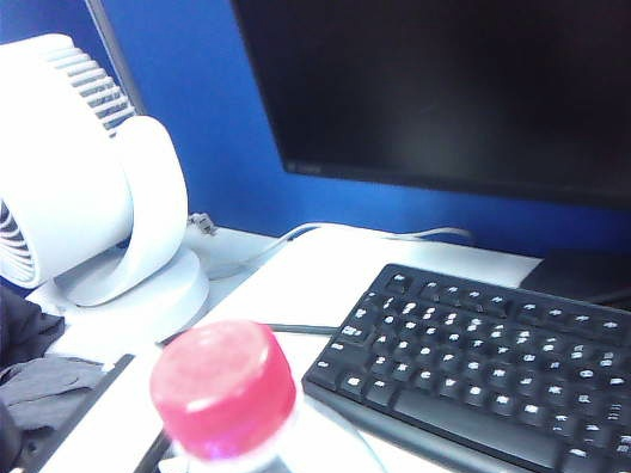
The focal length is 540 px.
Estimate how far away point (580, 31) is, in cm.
27.5
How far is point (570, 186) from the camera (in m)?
0.33
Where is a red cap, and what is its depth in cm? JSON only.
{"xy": [247, 385], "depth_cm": 11.5}
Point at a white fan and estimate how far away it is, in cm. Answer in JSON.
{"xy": [91, 178], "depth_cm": 46.8}
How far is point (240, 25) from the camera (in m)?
0.38
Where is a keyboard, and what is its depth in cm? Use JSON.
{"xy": [623, 415], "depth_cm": 33.5}
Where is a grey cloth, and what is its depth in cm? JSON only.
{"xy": [41, 388], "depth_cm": 41.4}
